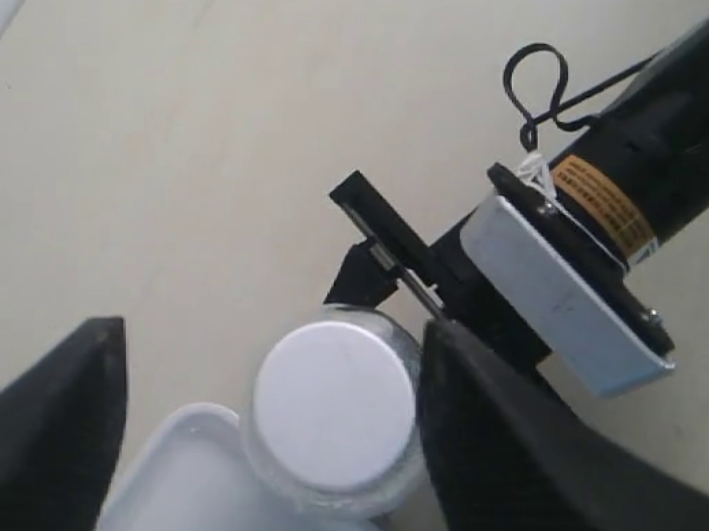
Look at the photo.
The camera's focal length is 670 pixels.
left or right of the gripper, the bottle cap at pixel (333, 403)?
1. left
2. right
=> 2. right
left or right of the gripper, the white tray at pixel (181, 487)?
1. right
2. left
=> 2. left
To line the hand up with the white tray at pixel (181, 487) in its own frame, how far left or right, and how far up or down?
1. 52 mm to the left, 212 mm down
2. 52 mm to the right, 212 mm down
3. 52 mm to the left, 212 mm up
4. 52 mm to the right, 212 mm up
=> 1. 52 mm to the left, 212 mm down
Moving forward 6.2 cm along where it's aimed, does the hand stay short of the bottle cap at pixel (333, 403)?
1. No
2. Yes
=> 1. No
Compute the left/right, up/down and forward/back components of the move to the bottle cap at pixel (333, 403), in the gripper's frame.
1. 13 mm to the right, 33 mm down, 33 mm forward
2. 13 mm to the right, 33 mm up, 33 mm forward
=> 1. 13 mm to the right, 33 mm down, 33 mm forward
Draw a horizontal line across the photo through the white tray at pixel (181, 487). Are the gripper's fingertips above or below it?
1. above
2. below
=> 1. above
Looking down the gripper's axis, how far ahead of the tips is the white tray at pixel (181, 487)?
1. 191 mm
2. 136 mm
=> 1. 191 mm
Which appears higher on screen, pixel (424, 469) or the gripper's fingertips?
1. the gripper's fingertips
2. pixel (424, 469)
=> 1. the gripper's fingertips
